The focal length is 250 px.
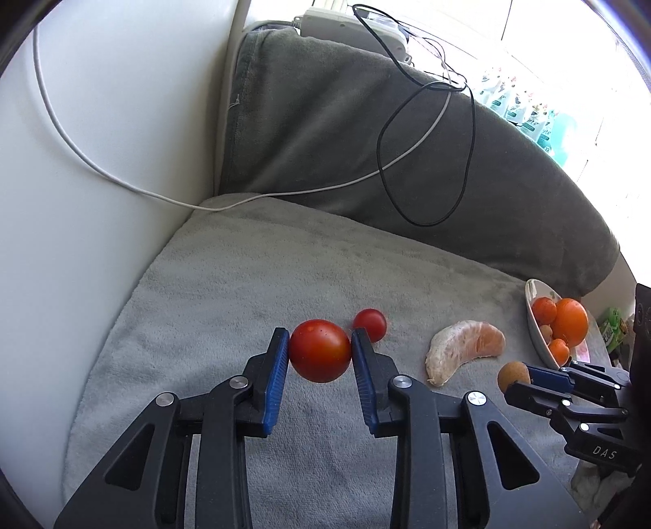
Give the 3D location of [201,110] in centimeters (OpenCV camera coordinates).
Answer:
(-11.7, -15.7, 18.9)

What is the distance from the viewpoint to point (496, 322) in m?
0.231

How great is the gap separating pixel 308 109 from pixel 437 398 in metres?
0.260

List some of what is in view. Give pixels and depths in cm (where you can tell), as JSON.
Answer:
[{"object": "small red tomato", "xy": [369, 324]}, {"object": "brown fruit", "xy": [511, 375], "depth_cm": 12.7}, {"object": "black cable", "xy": [407, 162]}, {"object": "large red tomato", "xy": [320, 356], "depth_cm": 10.7}, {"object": "white armrest", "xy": [81, 203]}, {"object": "white cable", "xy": [99, 169]}]

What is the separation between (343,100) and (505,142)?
19.8 centimetres

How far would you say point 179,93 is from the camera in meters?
0.142

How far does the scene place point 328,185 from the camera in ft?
0.933

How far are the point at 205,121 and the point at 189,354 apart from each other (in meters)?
0.220

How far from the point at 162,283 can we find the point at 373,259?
19.5 cm

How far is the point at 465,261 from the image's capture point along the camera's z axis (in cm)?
29.7

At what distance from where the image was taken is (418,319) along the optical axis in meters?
0.209

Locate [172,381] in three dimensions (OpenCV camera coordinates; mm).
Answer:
(-90, 67, 122)

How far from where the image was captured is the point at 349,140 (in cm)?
24.0

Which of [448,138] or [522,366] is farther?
[448,138]

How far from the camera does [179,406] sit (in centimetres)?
6.5

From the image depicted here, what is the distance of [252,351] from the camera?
0.506 feet

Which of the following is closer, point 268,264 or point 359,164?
point 268,264

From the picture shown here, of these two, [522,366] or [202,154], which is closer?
[522,366]
